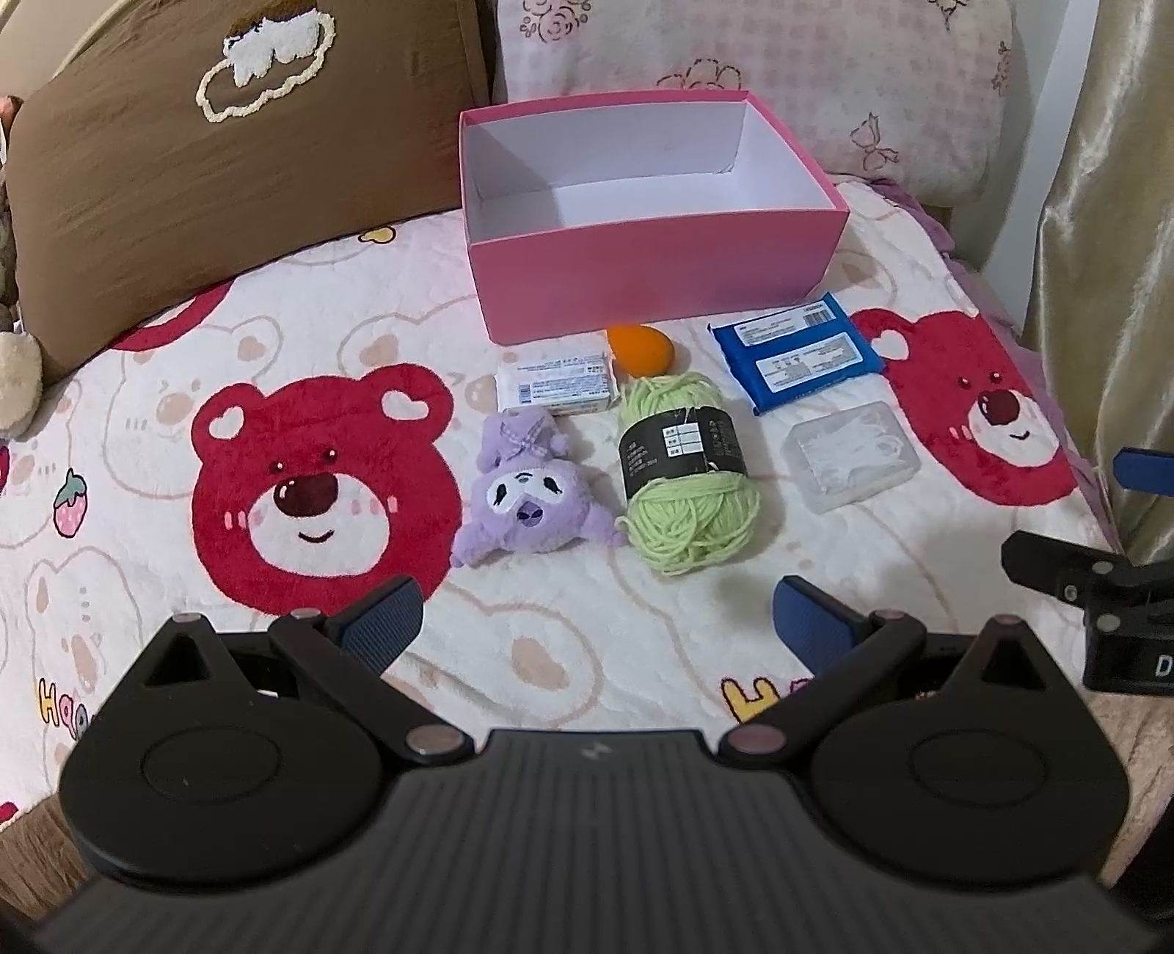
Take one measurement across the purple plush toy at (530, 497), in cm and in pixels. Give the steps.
Actual span ≈ 9.3 cm
Opposite edges: (520, 412), (538, 552)
Apparent span = √((538 - 520)² + (552 - 412)²) = 141 px
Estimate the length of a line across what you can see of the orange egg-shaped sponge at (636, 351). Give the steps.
Actual span ≈ 4.5 cm
Opposite edges: (612, 351), (674, 351)
Apparent span = 674 - 612 = 62 px
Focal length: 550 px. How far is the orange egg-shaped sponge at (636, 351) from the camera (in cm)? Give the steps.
Distance from the camera = focal length · actual span / apparent span = 550 · 4.5 / 62 = 39.9 cm
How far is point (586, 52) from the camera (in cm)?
40.1
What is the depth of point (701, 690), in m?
0.295
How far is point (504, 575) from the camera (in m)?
0.335
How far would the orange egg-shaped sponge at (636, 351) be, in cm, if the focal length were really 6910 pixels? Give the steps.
Distance from the camera = focal length · actual span / apparent span = 6910 · 4.5 / 62 = 501.5 cm
